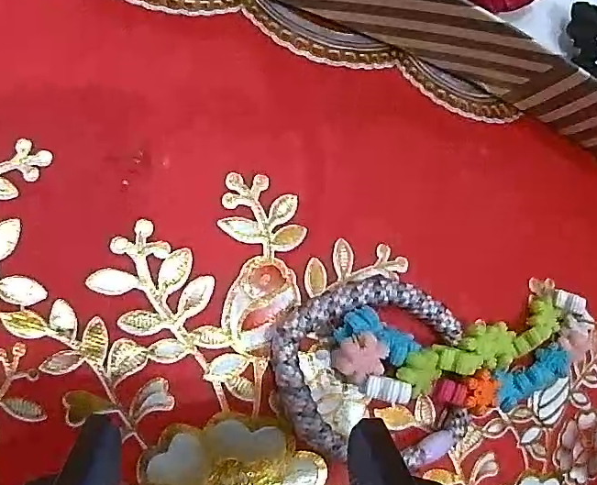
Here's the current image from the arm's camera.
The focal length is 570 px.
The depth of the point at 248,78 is 160 millimetres.
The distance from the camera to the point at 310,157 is 161 millimetres.
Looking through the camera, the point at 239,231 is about 150 millimetres away.
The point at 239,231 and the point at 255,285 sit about 15 millimetres from each other.
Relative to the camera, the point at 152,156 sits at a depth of 147 millimetres.
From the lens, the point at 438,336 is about 160 millimetres away.
